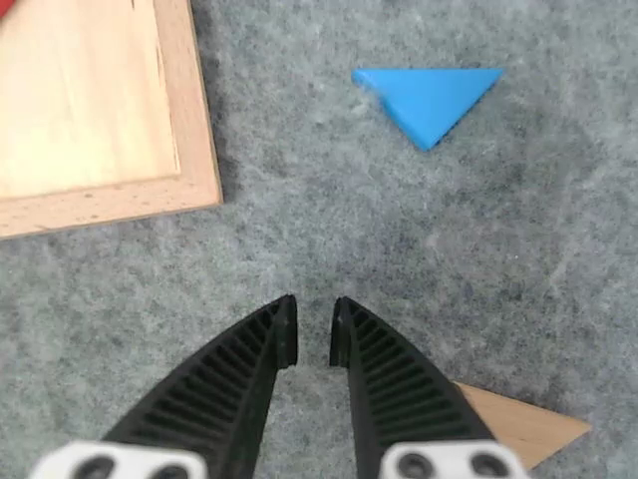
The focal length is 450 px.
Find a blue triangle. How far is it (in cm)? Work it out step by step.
Position in the image: (429, 97)
Endpoints: (427, 69), (427, 150)
Apparent size = 150 - 69 = 81 px
Real size ≈ 2.5 cm
Distance from the camera = focal length × real size / apparent size = 450 × 2.5 / 81 = 13.9 cm
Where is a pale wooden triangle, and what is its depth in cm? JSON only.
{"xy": [522, 423], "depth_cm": 14.9}
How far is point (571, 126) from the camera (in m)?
0.157
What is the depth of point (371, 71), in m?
0.142
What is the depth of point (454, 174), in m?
0.152
